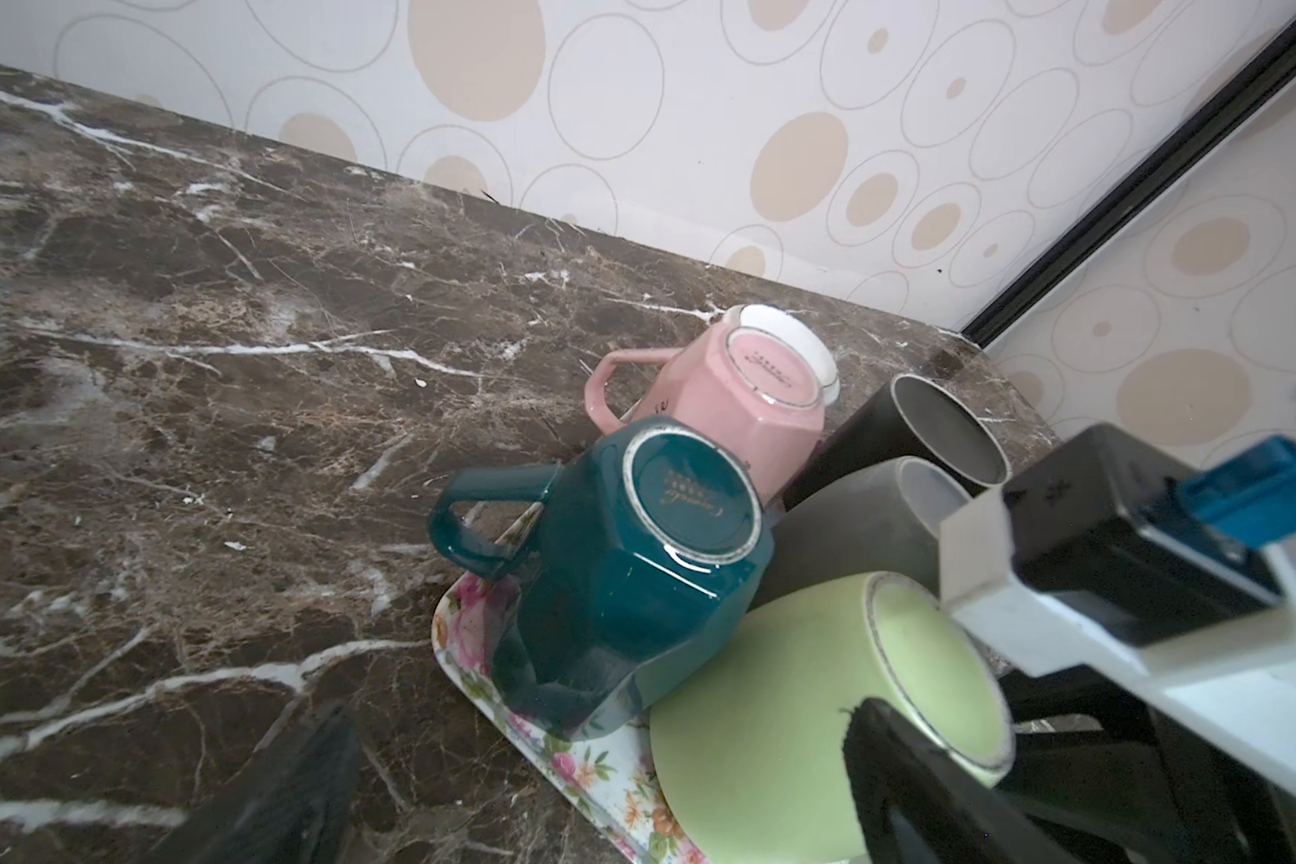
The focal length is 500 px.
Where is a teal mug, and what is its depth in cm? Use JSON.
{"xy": [647, 549], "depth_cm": 13.6}
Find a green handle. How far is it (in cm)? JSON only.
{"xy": [449, 530], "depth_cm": 20.8}
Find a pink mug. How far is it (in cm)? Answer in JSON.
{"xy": [747, 385], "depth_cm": 19.8}
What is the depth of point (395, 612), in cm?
21.2
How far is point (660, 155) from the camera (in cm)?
48.6
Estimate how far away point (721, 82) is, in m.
0.450
